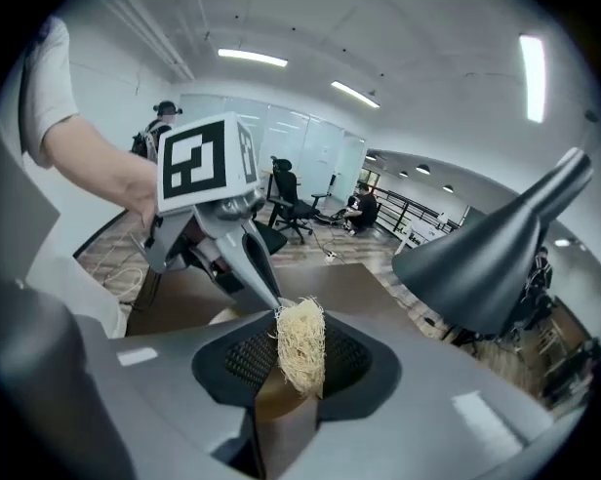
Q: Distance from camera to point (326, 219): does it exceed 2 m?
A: yes
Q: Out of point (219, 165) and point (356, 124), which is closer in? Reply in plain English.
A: Point (219, 165) and point (356, 124) differ in depth, and the closer of them is point (219, 165).
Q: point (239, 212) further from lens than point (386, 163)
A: no
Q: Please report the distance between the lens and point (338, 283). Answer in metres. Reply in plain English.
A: Point (338, 283) is at a depth of 0.49 m.
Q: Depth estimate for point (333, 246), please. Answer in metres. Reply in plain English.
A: From the lens, point (333, 246) is about 2.27 m away.
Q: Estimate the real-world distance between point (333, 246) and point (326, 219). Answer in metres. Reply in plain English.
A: The actual distance between point (333, 246) and point (326, 219) is close to 0.96 m.
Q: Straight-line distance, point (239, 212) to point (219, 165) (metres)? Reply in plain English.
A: As the crow flies, point (239, 212) to point (219, 165) is 0.04 m.
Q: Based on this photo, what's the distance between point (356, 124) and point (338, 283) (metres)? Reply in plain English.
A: Point (356, 124) and point (338, 283) sit about 4.82 m from each other.
